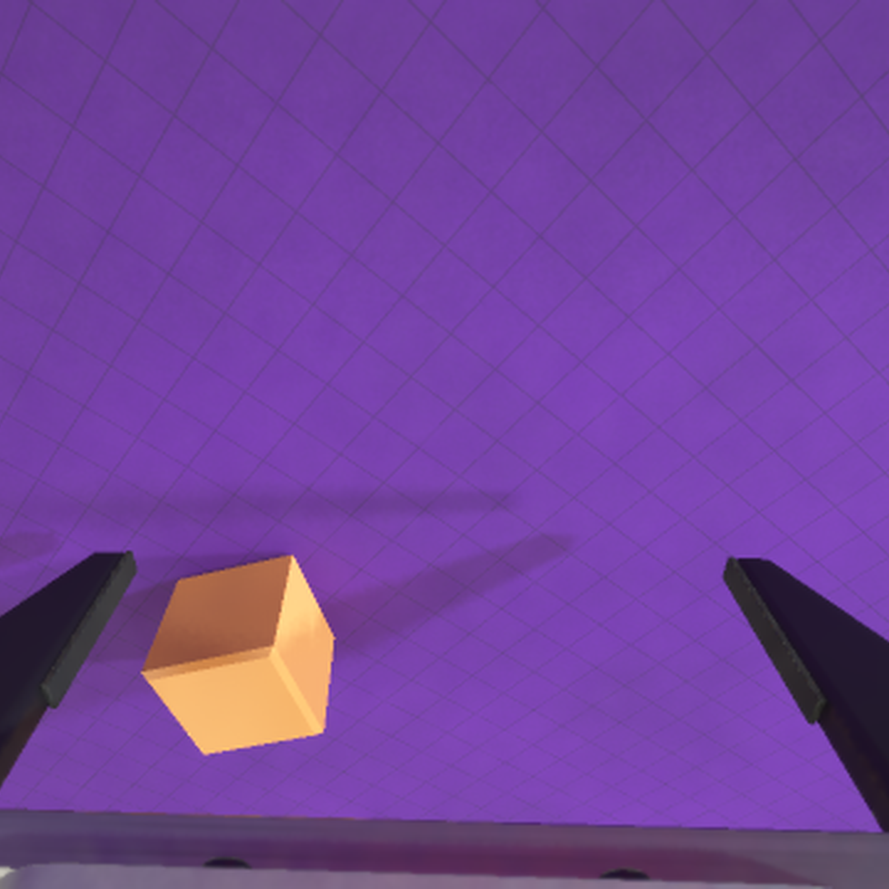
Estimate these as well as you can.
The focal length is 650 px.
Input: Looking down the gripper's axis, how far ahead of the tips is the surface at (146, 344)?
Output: Approximately 1.5 cm.
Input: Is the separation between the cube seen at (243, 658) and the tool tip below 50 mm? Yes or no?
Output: Yes.
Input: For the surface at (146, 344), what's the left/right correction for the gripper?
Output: Left by 4.6 cm.
